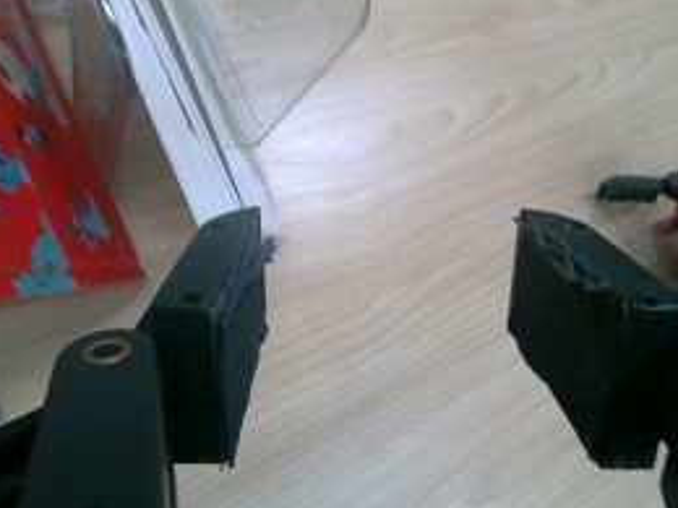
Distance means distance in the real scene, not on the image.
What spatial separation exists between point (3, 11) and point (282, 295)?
0.187 meters

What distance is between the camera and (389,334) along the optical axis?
0.330 m

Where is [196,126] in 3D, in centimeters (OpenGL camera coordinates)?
(-4.4, 4.0, -17.4)

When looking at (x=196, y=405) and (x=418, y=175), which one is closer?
(x=196, y=405)

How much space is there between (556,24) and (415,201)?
0.691 feet

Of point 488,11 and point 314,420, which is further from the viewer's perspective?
point 488,11

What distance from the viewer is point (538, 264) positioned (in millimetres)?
94

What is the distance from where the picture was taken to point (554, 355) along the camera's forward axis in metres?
0.090

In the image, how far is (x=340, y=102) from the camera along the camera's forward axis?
0.345 metres

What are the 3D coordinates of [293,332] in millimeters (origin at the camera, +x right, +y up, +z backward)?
(-25, -42, -306)

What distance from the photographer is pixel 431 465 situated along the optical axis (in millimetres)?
326

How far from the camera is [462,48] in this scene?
0.396m

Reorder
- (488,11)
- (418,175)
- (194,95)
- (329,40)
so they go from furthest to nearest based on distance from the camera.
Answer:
1. (488,11)
2. (418,175)
3. (329,40)
4. (194,95)

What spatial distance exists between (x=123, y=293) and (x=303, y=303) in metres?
0.093

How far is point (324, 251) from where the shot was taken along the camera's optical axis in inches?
12.68

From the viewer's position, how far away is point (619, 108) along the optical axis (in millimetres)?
454

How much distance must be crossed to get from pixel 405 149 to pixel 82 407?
317 mm
